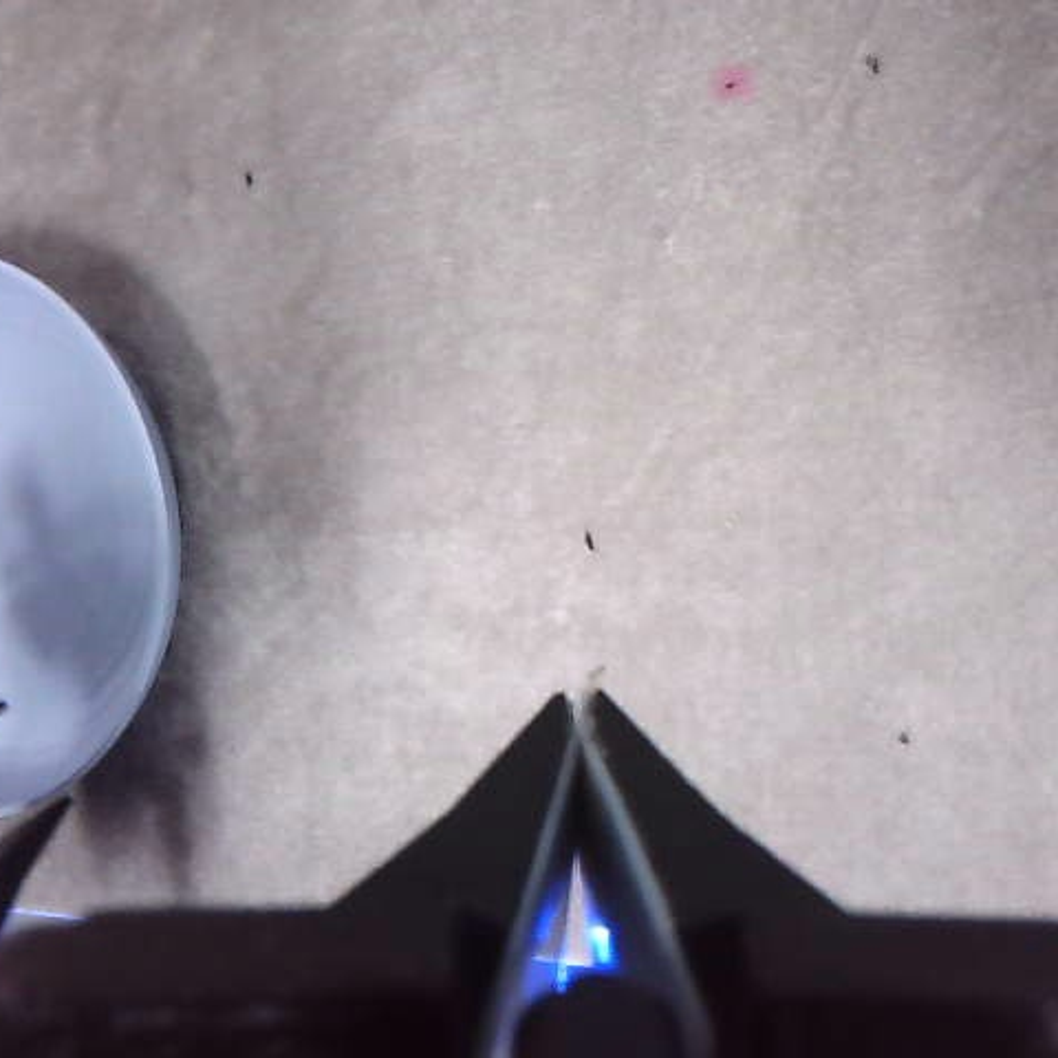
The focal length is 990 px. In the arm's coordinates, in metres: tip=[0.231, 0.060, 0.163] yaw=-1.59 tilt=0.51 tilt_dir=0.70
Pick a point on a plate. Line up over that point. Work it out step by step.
Plate: at (20, 516)
Where the gripper would land: (772, 619)
Error right in the picture: about -0.283 m
Error up in the picture: about 0.027 m
Picture right, in the arm's axes = (cos(yaw), sin(yaw)) = (cos(-1.59), sin(-1.59)) = (-0.019, -1.000)
Picture up, in the arm's axes = (-sin(yaw), cos(yaw)) = (1.000, -0.019)
Move = error right * picture right + error up * picture up = -0.283 * (-0.019, -1.000) + 0.027 * (1.000, -0.019) = (0.032, 0.282) m
Goal = tip + move = (0.231, 0.060) + (0.032, 0.282) = (0.263, 0.342) m
Length of the move = sqrt(0.032^2 + 0.282^2) = 0.284 m
Lined up to begin with (within 0.02 m)? 0.284 >= 0.02, so no
